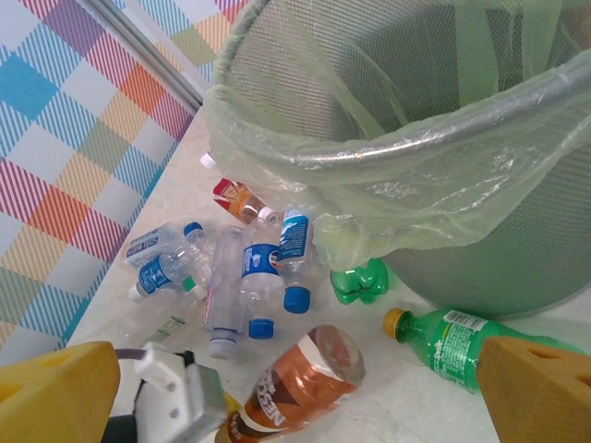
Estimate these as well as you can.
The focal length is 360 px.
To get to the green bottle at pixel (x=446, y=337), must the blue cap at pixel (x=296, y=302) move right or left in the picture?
right
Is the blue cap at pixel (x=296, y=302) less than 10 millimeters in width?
nope
